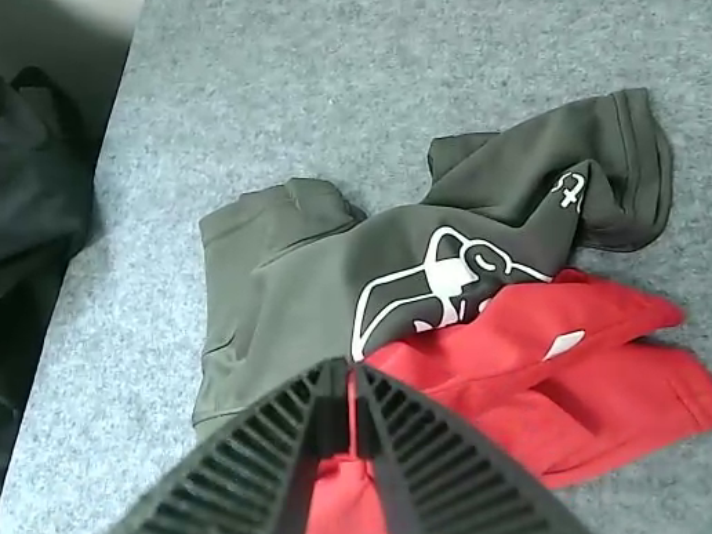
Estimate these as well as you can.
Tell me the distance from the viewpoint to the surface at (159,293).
Maybe 0.448 m.
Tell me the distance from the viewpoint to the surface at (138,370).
Maybe 0.435 m.
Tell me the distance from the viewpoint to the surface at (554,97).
Maybe 0.374 m.
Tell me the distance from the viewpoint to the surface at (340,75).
Maybe 0.443 m.
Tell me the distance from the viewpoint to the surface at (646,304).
Maybe 0.295 m.
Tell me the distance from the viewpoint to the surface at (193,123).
Maybe 0.483 m.
